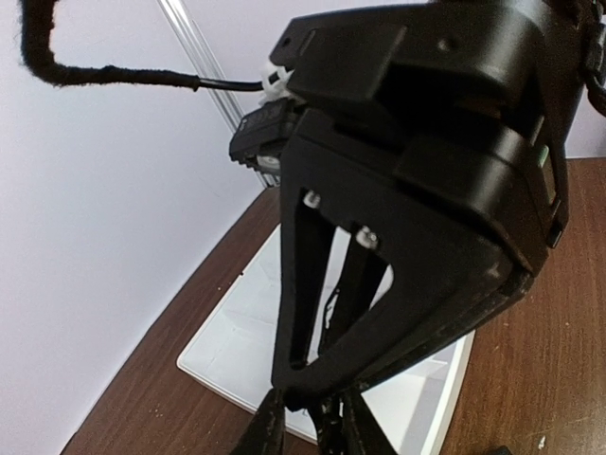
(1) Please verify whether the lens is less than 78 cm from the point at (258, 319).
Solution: Yes.
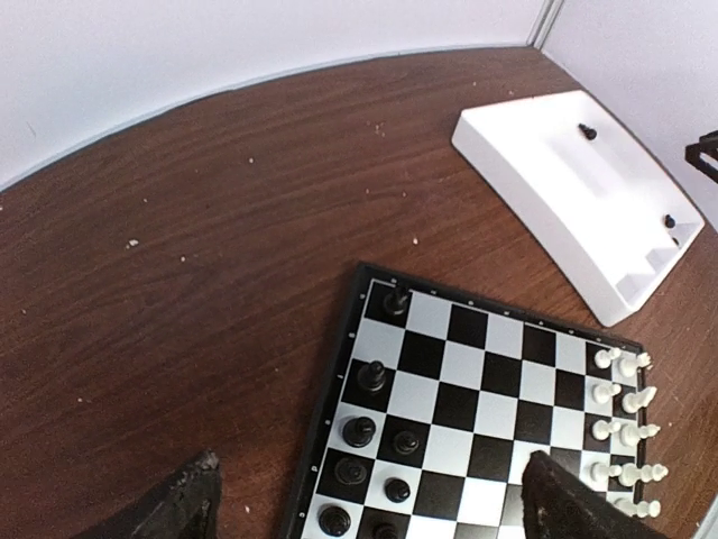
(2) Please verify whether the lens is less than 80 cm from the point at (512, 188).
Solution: Yes.
